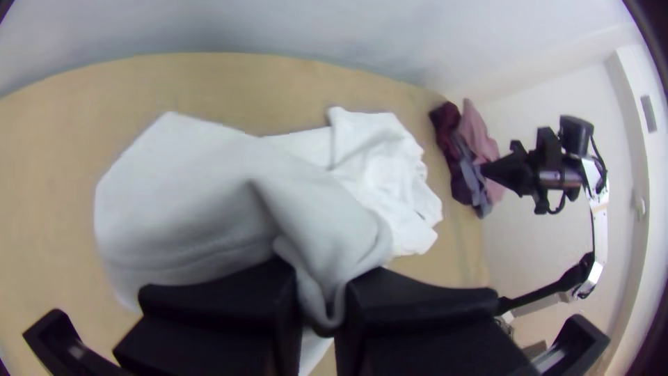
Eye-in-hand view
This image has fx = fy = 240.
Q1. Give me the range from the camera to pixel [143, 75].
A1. 19.9 cm

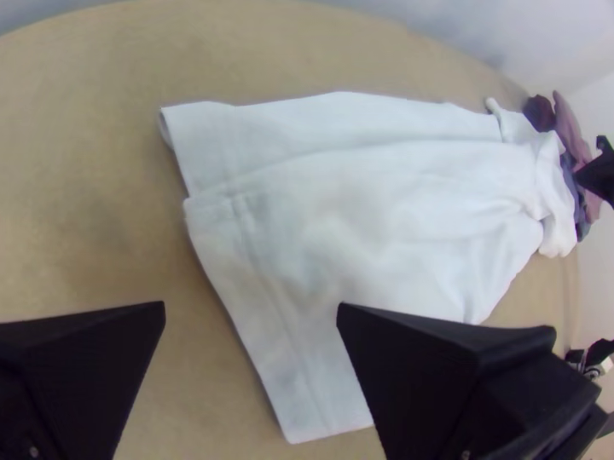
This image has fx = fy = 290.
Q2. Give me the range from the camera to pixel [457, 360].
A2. 5.2 cm

